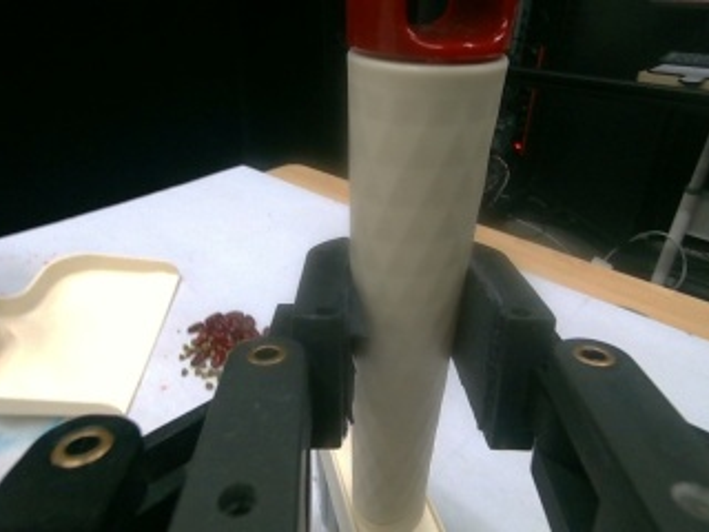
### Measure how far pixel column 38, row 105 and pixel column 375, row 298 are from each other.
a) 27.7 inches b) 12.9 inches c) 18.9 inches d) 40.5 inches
d)

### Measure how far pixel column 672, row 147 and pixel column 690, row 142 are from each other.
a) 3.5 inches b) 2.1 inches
b)

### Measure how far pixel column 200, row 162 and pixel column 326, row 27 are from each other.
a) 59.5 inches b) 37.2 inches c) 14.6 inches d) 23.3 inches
d)

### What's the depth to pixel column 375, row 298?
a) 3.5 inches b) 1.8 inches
a)

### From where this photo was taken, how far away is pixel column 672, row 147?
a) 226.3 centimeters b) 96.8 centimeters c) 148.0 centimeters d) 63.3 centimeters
c)

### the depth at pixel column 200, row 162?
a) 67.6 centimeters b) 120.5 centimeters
b)

